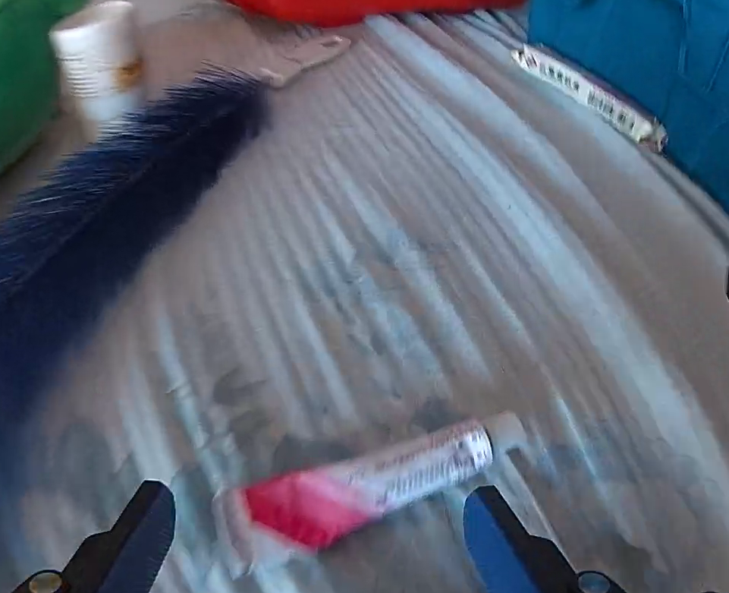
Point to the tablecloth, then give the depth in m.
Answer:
(469, 218), 0.190 m

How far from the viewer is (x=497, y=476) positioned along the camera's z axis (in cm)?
12.9

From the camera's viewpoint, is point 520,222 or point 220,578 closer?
point 220,578

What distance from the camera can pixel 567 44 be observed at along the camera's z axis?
0.871 ft

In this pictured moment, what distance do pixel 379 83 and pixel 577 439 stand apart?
0.702ft

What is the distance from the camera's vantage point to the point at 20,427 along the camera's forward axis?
123 mm

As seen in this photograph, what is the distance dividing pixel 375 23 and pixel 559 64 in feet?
0.454

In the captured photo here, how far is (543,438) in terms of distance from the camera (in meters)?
0.136

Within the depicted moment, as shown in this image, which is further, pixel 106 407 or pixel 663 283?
pixel 663 283

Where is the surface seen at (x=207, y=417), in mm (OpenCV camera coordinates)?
(-48, 36, 133)

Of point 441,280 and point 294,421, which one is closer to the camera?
point 294,421

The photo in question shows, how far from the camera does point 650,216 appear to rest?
0.206 metres

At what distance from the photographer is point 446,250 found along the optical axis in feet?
0.585

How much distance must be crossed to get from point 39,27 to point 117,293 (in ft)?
0.488

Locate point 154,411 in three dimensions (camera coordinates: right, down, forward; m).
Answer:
(-0.066, 0.035, 0.132)

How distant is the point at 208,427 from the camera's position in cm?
13.1

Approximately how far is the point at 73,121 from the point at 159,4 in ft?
0.615

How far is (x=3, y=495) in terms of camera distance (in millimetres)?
108
